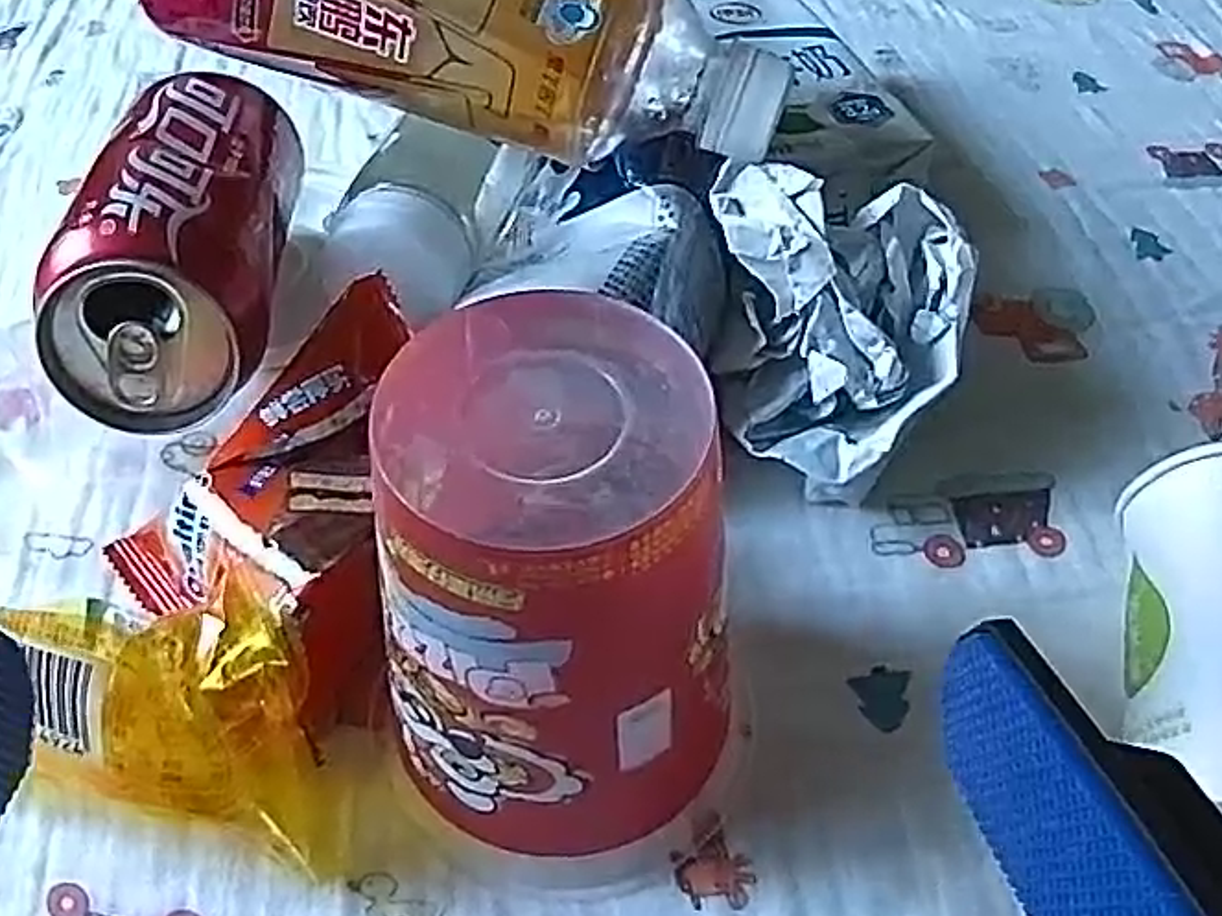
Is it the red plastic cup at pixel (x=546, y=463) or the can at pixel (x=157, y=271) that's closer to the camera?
the red plastic cup
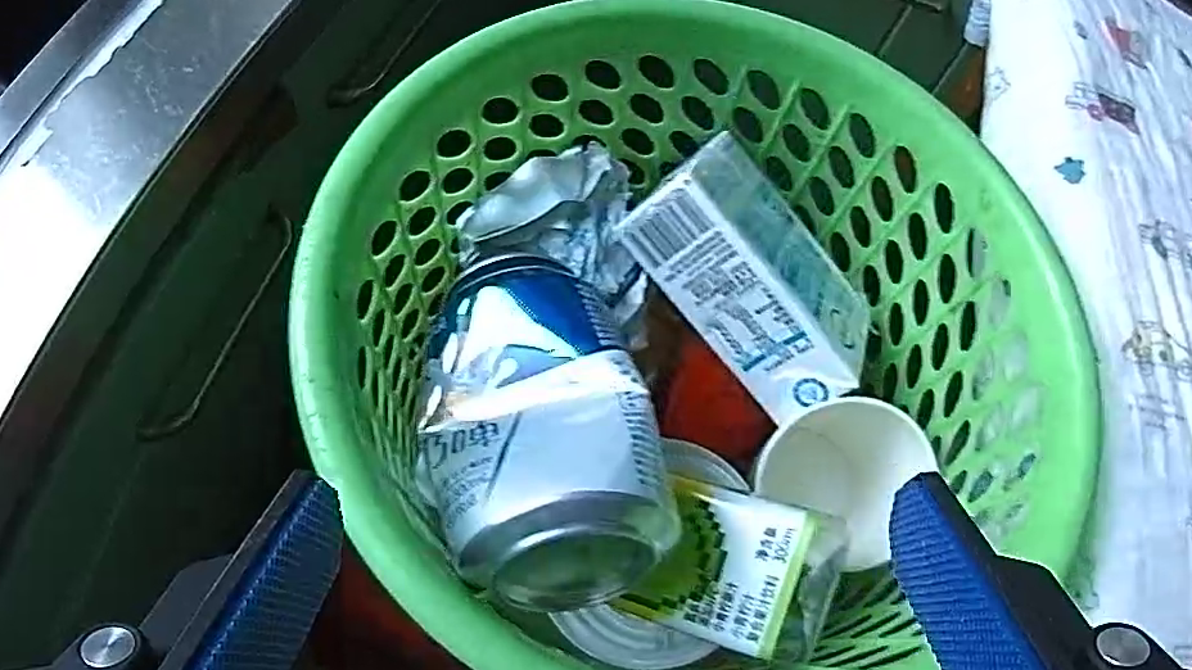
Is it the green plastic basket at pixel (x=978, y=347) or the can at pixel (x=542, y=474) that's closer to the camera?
the can
